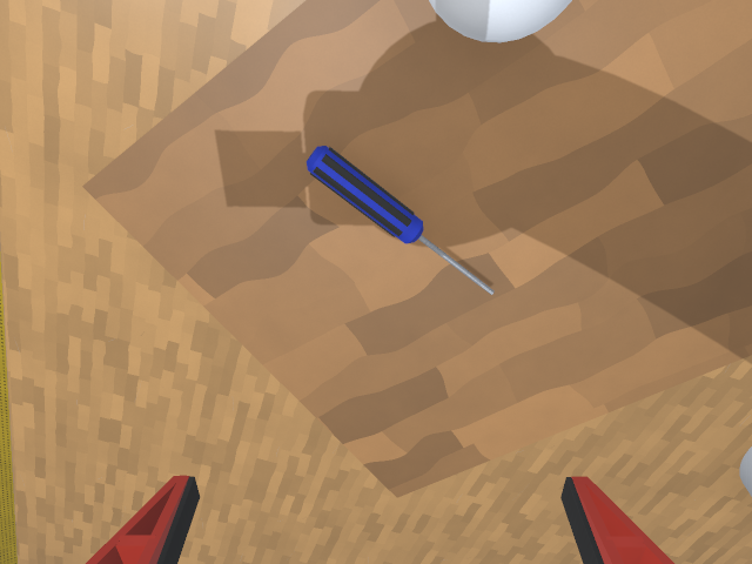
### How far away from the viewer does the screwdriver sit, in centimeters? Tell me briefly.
From the lens, the screwdriver is about 27.6 cm away.

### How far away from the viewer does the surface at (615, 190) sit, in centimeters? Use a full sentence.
From the lens, the surface at (615, 190) is about 28.4 cm away.

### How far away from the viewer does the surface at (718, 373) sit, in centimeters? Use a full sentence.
From the lens, the surface at (718, 373) is about 34.7 cm away.

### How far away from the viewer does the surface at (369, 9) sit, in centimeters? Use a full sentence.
From the lens, the surface at (369, 9) is about 24.4 cm away.

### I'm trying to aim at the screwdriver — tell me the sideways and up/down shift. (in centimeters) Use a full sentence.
The in-plane displacement between the gripper axis and the screwdriver amounts to 0.3 cm to the left and 1.0 cm up.

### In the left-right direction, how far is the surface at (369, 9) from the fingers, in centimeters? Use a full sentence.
Taken left-right from the claw, the surface at (369, 9) is located 0.5 cm to the left.

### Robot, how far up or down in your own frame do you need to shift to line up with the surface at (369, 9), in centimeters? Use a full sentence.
On the wrist cam picture, the surface at (369, 9) is away from where the fingers aim, vertically, by 9.9 cm up.

